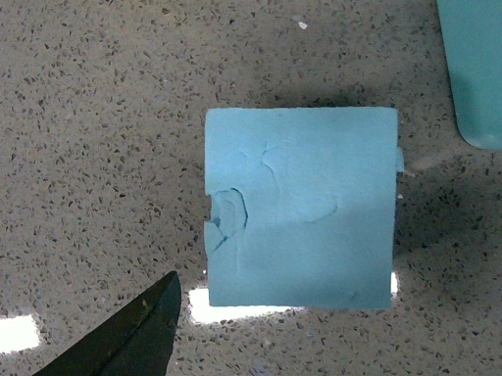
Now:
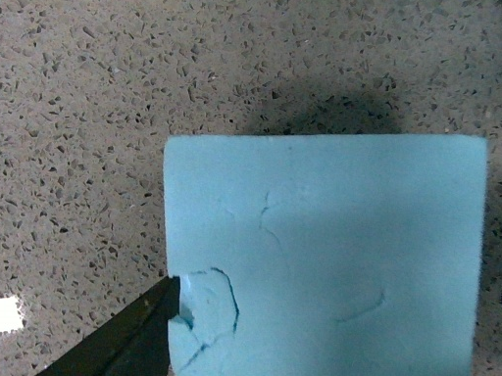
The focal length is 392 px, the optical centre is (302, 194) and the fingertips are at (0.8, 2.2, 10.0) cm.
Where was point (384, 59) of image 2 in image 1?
[356, 71]
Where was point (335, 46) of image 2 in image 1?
[320, 63]
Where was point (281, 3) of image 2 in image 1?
[282, 33]
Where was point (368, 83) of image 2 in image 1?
[344, 89]
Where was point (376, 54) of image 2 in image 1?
[349, 68]
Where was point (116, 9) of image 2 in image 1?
[166, 38]
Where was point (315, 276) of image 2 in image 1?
[295, 193]
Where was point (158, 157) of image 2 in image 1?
[192, 141]
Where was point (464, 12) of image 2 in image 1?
[412, 38]
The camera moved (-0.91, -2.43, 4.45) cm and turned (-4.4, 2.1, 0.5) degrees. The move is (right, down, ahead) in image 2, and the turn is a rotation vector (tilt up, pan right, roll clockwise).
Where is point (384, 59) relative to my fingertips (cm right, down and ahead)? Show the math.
Match in image 1: (356, 71)
Lens distortion: small
With the camera's turn undone = (356, 71) rotated by (4.4, -2.1, -0.5) degrees = (341, 37)
Shift in x = 341 - 384 = -43 px
Pixels from centre = 341 - 302 = 39 px
Depth = (focal length * move right - pixels from centre * move ahead) / shift = (392 * (-0.91) - 39 * 4.45) / (-43) = (-356.72 - 173.55) / (-43) = -530.27 / (-43) = 12.3 cm
Right of the camera = (x - centre x) * depth / focal length = (384 - 302) * 12.3 / 392 = 2.6 cm
Down from the camera = (y - centre y) * depth / focal length = (59 - 194) * 12.3 / 392 = -4.2 cm
From the fingertips = (right, down, depth) - fingertips = (2.6, -4.2, 12.3) - (0.8, 2.2, 10.0) = (1.8, -6.4, 2.3) cm
Is that point where the fingertips would close? no
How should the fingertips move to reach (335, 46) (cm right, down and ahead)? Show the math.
Match in image 1: (320, 63)
Lens distortion: small
With the camera's turn undone = (320, 63) rotated by (4.4, -2.1, -0.5) degrees = (305, 29)
Shift in x = 305 - 335 = -30 px
Pixels from centre = 305 - 302 = 3 px
Depth = (focal length * move right - pixels from centre * move ahead) / shift = (392 * (-0.91) - 3 * 4.45) / (-30) = (-356.72 - 13.35) / (-30) = -370.07 / (-30) = 12.3 cm
Right of the camera = (x - centre x) * depth / focal length = (335 - 302) * 12.3 / 392 = 1.0 cm
Down from the camera = (y - centre y) * depth / focal length = (46 - 194) * 12.3 / 392 = -4.6 cm
From the fingertips = (right, down, depth) - fingertips = (1.0, -4.6, 12.3) - (0.8, 2.2, 10.0) = (0.2, -6.8, 2.3) cm
Is that point where the fingertips would close? no
